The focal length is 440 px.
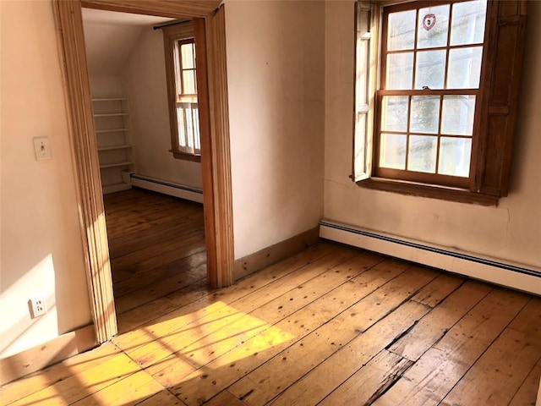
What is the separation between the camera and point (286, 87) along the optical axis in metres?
3.65

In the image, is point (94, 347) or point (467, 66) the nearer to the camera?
point (94, 347)

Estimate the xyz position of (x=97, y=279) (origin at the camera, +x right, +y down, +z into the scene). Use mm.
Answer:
(-1028, 455, 2600)

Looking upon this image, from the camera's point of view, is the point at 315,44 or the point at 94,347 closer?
the point at 94,347

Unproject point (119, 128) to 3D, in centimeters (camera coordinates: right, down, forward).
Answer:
(-227, -111, 657)

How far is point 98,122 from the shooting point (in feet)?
21.0

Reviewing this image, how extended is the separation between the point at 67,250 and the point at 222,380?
1.14 meters

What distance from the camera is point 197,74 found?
307 centimetres

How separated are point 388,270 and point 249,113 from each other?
1.73 meters

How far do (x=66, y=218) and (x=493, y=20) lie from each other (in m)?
2.94

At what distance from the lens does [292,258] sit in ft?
13.1

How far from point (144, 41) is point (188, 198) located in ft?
7.21

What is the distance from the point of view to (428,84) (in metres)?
3.44

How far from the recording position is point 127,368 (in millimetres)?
2482

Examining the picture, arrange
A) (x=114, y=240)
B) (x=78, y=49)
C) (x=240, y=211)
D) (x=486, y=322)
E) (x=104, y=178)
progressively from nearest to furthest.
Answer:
(x=78, y=49) < (x=486, y=322) < (x=240, y=211) < (x=114, y=240) < (x=104, y=178)

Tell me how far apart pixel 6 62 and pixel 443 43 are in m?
2.88

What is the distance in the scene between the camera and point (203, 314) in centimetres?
305

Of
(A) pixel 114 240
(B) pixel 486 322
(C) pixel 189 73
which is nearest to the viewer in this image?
(B) pixel 486 322

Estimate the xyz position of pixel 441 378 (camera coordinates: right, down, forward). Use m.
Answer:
(0.91, 0.93, 2.32)

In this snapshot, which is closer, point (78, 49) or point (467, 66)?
point (78, 49)

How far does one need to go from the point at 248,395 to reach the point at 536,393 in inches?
56.7

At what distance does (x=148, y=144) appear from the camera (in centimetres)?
639

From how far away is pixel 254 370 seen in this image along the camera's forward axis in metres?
2.43
